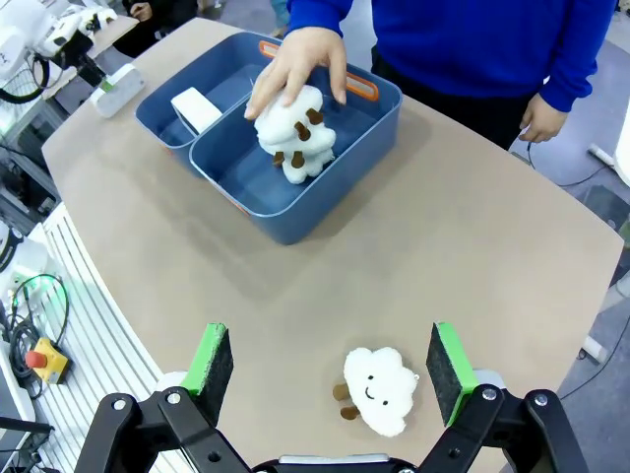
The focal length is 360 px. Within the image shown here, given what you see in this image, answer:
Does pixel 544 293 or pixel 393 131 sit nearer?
pixel 544 293

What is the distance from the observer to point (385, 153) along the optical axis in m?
0.53

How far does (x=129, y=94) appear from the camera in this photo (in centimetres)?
72.8

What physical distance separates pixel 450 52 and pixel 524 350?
1.579 ft

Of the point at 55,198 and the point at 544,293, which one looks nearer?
the point at 544,293

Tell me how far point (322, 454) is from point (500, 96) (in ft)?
2.17

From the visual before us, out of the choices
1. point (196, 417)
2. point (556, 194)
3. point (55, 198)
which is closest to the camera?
point (196, 417)

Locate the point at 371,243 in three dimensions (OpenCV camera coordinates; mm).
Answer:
(75, 0, 477)

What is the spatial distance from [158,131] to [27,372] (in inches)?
25.60

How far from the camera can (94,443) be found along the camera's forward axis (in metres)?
0.07

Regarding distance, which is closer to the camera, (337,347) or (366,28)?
(337,347)

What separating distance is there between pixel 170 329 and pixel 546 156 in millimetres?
1758

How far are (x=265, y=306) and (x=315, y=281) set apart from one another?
0.245 feet

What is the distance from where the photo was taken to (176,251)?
0.53 m

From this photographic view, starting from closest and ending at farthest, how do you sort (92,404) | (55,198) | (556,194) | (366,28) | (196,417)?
(196,417)
(556,194)
(92,404)
(55,198)
(366,28)

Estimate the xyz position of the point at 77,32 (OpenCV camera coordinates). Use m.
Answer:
(-0.488, -0.431, 0.518)

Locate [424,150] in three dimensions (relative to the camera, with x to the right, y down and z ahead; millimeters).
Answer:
(170, -146, 529)

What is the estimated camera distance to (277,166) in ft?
1.83

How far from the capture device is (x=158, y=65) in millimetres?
788

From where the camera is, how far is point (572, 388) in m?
1.01

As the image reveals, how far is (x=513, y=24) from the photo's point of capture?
0.41 metres

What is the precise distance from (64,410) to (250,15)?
2.89m

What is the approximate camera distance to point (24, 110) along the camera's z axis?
131.3cm
